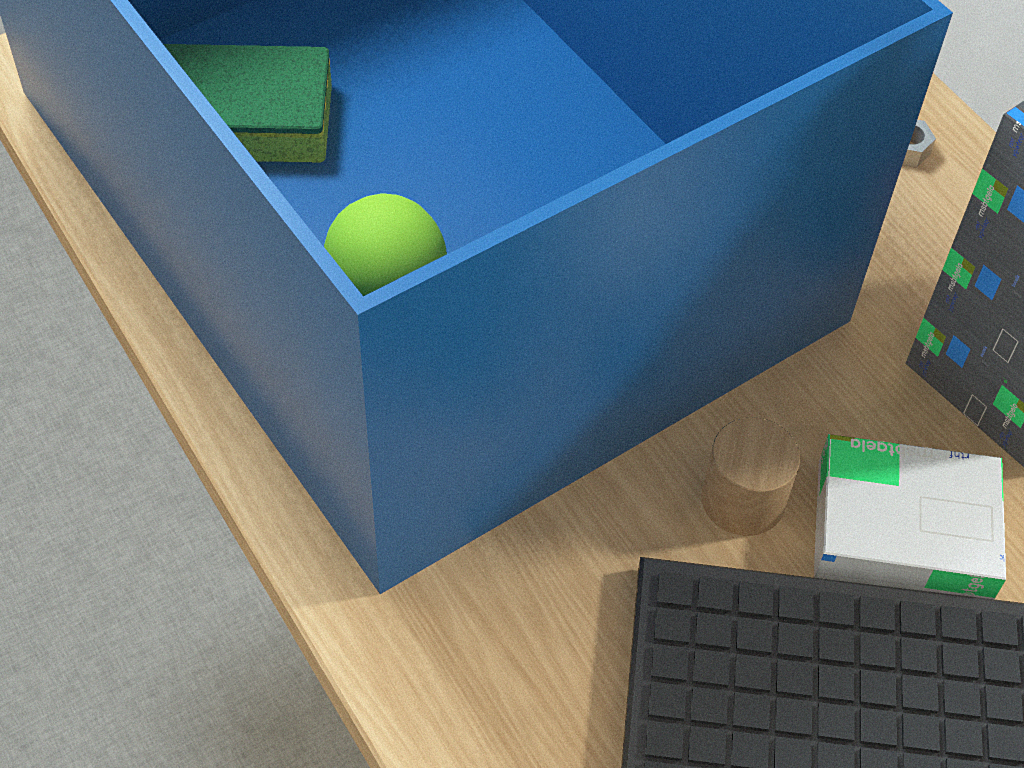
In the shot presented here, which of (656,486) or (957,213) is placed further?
(957,213)

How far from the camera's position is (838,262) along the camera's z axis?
810 mm

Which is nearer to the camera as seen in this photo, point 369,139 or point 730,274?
point 730,274

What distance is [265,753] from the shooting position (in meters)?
1.39

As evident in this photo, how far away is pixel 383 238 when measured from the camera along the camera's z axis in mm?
811

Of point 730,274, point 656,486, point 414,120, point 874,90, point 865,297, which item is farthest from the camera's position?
point 414,120

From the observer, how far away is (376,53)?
38.50 inches

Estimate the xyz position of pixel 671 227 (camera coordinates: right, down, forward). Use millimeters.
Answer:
(68, -66, 683)

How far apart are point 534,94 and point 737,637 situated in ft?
1.23

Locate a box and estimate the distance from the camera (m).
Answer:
[910, 517], 0.773 m

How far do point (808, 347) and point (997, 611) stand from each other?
0.585 ft

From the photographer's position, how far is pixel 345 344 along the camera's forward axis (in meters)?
0.62

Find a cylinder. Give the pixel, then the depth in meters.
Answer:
(750, 476), 0.764 meters

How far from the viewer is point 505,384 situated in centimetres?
69.5

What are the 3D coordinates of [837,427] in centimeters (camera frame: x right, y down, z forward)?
(16.9, 2.3, 83.4)

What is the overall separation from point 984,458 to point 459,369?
28.9cm

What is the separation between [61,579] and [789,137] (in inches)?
39.11

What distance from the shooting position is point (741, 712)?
72.3cm

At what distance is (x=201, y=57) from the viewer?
929mm
